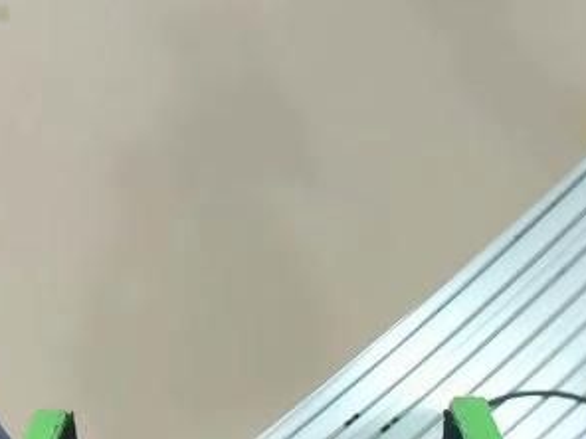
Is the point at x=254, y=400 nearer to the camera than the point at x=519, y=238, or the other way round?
the point at x=254, y=400
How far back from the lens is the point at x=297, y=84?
649 mm
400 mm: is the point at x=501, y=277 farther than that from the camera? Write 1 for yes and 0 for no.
1
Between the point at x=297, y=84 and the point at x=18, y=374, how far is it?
385 mm
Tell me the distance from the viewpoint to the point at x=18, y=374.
652 mm
